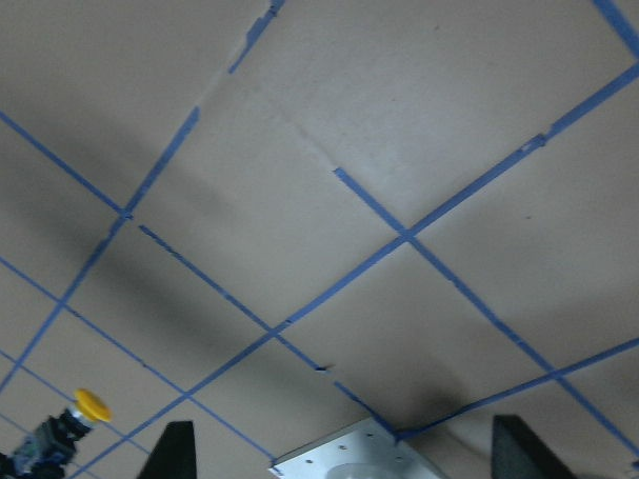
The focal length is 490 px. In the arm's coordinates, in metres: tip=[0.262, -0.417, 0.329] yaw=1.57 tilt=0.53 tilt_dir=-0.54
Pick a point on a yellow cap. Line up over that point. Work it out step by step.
Yellow cap: pixel (87, 402)
Where the gripper would land: (425, 118)
Offset right in the image ≈ -0.310 m
Offset up in the image ≈ -0.273 m
Image right, in the arm's axes = (cos(yaw), sin(yaw)) = (cos(1.57), sin(1.57)) = (0.001, 1.000)
Image up, in the arm's axes = (-sin(yaw), cos(yaw)) = (-1.000, 0.001)
Move = offset right × image right + offset up × image up = -0.310 × (0.001, 1.000) + (-0.273) × (-1.000, 0.001) = (0.273, -0.310) m
Goal = tip + move = (0.262, -0.417) + (0.273, -0.310) = (0.535, -0.727) m
Length of the move = √(0.273² + (-0.310)²) = 0.413 m
Lined up to begin with (within 0.02 m)? 0.413 ≥ 0.02, so no
